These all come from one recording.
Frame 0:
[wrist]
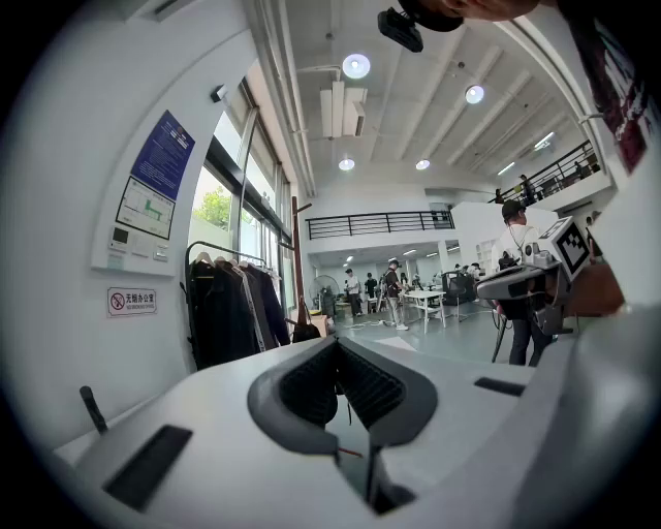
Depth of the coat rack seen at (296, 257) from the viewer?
0.77 m
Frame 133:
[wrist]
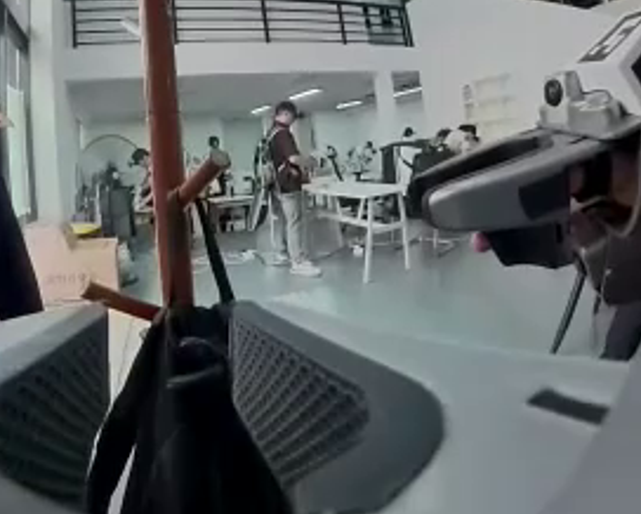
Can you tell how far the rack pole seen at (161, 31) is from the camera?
0.26 m
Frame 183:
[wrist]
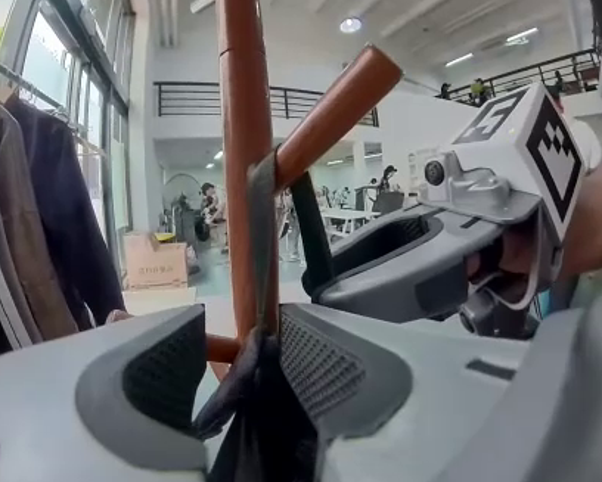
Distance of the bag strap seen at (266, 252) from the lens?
0.11 m
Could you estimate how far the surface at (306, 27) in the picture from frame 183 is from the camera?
4.13 m
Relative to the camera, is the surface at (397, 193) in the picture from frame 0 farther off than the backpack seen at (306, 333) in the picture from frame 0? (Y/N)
Y
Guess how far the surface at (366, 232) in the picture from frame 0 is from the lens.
5.38 m
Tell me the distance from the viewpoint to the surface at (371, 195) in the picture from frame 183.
5.33 m
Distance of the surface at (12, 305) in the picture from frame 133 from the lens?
0.60 m
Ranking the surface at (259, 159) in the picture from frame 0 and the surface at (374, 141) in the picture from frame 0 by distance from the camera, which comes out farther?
The surface at (374, 141) in the picture from frame 0
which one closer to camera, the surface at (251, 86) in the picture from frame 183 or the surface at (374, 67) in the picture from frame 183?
The surface at (374, 67) in the picture from frame 183
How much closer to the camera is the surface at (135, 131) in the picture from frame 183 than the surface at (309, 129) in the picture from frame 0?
0.96 m
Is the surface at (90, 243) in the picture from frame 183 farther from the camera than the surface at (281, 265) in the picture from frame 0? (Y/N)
N
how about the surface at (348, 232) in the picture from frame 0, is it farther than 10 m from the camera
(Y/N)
N
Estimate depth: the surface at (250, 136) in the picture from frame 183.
0.10 m
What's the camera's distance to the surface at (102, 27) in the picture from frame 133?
3.31 m
